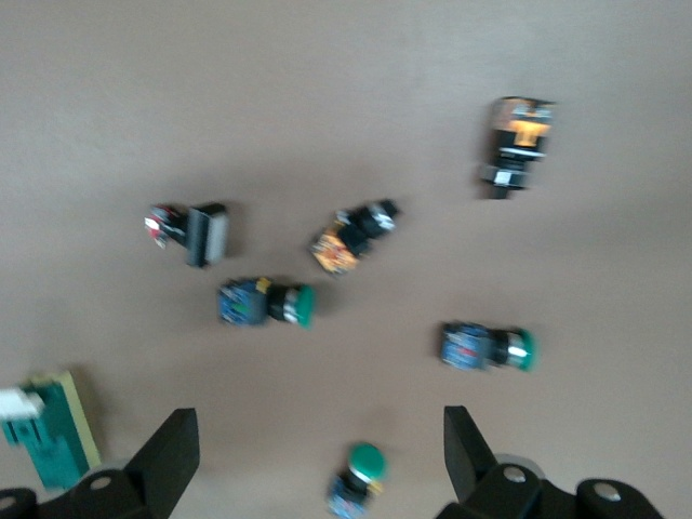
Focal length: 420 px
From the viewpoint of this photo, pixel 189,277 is 15.0 inches away.
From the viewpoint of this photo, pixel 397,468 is 17.4 inches away.
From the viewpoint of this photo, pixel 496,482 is 4.0 inches away.
